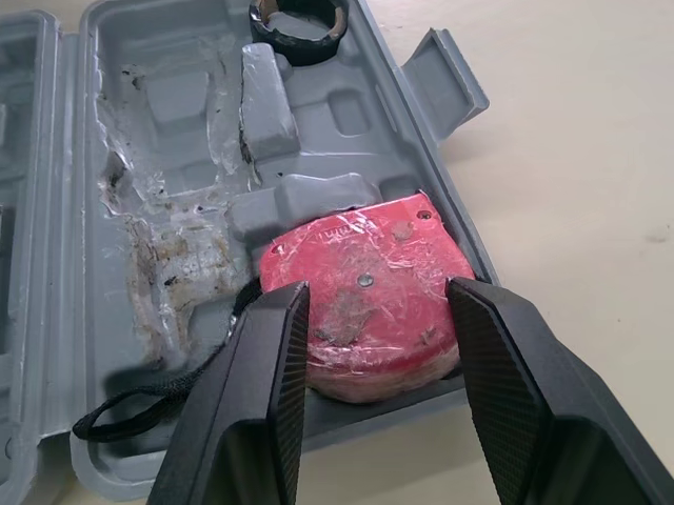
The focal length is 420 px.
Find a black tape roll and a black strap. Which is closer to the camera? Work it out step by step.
Black tape roll: pixel (302, 52), depth ~ 18.0 cm
Black strap: pixel (172, 394), depth ~ 11.5 cm
Comparison: 11.5 < 18.0
Answer: black strap
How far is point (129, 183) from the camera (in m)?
0.158
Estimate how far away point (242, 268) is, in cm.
14.0
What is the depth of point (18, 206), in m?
0.147
